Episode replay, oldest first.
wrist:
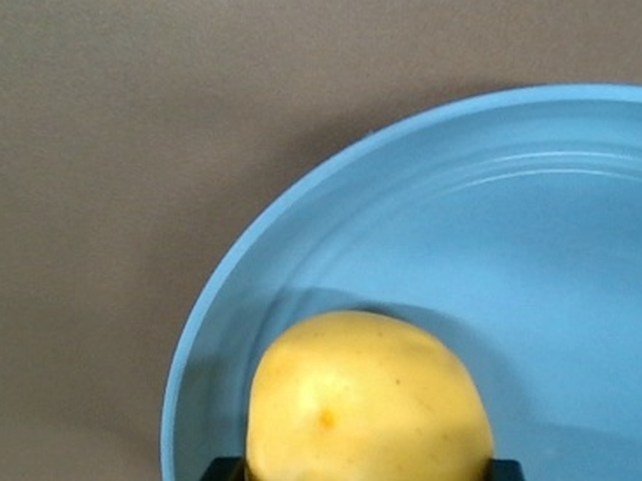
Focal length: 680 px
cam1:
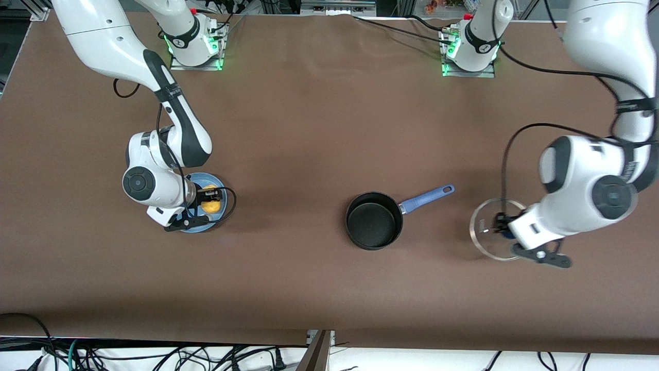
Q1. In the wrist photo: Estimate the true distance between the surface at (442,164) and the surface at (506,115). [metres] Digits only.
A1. 0.019

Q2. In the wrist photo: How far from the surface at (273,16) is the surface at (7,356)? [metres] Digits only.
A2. 0.125

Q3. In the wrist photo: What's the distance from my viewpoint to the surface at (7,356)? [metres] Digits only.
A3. 0.208

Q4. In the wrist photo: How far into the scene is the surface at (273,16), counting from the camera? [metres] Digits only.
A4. 0.167

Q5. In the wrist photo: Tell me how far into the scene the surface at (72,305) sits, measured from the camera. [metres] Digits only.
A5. 0.199

